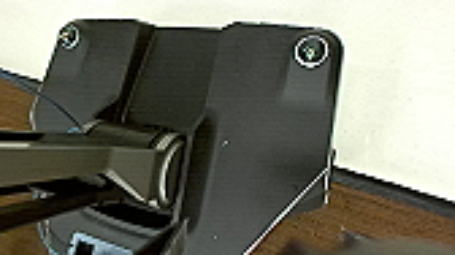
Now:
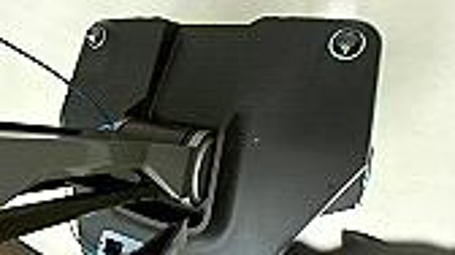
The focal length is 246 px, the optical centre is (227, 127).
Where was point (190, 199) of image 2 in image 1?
[158, 201]
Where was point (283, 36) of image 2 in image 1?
[252, 43]
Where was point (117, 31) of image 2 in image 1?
[91, 31]
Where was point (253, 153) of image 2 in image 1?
[222, 156]
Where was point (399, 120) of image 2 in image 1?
[366, 123]
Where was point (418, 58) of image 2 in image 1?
[384, 64]
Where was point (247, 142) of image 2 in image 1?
[217, 145]
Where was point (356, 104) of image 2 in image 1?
[318, 109]
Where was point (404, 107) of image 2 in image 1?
[371, 110]
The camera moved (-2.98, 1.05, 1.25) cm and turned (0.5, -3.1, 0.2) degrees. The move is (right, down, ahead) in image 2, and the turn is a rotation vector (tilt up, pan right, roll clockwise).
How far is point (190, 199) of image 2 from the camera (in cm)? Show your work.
Same point in image 1: (158, 201)
Lens distortion: small
Without the rotation = (158, 201) rotated by (-0.5, 3.1, -0.2) degrees = (172, 203)
Shift in x = 172 - 190 = -18 px
Pixels from centre = 172 - 227 = -55 px
Depth = (focal length × move right - pixels from centre × move ahead) / shift = (246 × (-2.98) - (-55) × 1.25) / (-18) = (-733.08 - (-68.75)) / (-18) = -664.33 / (-18) = 36.9 cm
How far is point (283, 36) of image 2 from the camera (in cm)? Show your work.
Same point in image 1: (252, 43)
Lens distortion: small
Without the rotation = (252, 43) rotated by (-0.5, 3.1, -0.2) degrees = (265, 45)
Shift in x = 265 - 283 = -18 px
Pixels from centre = 265 - 227 = 38 px
Depth = (focal length × move right - pixels from centre × move ahead) / shift = (246 × (-2.98) - 38 × 1.25) / (-18) = (-733.08 - 47.5) / (-18) = -780.58 / (-18) = 43.4 cm
